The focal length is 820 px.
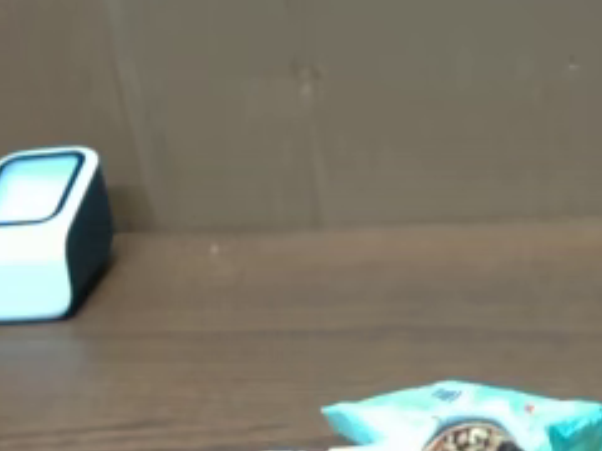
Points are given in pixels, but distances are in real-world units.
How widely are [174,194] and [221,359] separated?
0.229 metres

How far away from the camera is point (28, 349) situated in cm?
53.9

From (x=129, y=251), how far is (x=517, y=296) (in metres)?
0.322

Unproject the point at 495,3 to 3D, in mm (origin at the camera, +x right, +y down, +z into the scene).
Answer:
(134, -152, 561)

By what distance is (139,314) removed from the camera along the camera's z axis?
1.847 ft

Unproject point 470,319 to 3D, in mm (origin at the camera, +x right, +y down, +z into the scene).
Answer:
(104, 58, 495)

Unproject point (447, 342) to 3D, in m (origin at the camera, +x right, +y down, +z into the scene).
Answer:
(0.087, 0.069, 0.475)

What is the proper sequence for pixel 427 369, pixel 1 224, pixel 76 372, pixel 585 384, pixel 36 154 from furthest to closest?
pixel 36 154 → pixel 1 224 → pixel 76 372 → pixel 427 369 → pixel 585 384

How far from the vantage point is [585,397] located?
0.407 m

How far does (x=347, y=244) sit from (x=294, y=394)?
0.194 metres

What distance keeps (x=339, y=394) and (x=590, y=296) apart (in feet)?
0.571

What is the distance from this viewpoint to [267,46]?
0.615 meters

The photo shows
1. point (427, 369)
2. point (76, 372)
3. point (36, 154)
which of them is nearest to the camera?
point (427, 369)

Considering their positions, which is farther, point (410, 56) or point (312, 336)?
point (410, 56)

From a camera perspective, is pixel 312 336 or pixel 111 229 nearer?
pixel 312 336

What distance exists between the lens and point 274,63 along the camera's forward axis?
619mm

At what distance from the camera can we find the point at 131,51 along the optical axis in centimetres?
64.4

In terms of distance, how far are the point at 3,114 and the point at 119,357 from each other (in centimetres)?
29.0

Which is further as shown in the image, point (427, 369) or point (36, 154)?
point (36, 154)

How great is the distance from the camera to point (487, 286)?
530mm

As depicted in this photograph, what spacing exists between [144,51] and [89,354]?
0.818ft

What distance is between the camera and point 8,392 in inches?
19.36

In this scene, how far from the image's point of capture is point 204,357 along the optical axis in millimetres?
500
